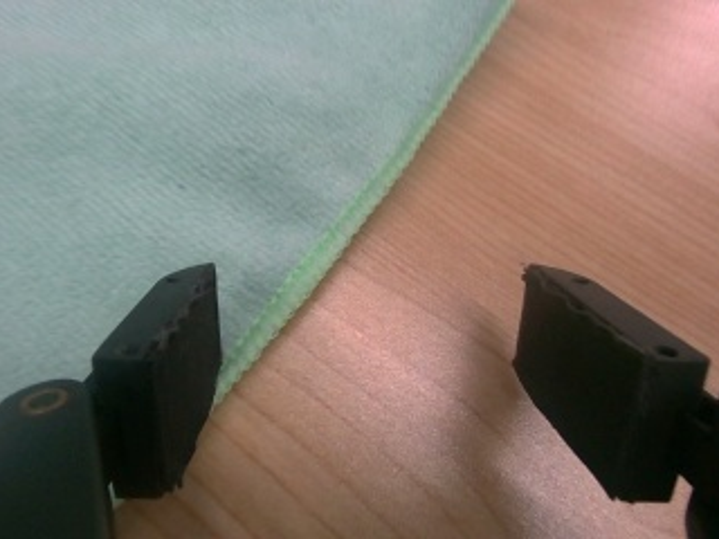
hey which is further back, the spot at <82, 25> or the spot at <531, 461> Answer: spot at <82, 25>
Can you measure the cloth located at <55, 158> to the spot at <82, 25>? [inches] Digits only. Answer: 1.8
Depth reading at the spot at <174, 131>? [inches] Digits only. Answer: 5.0
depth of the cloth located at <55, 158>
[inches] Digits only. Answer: 4.8
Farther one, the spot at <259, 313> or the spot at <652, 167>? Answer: spot at <652, 167>
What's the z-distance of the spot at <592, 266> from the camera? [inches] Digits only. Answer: 4.9
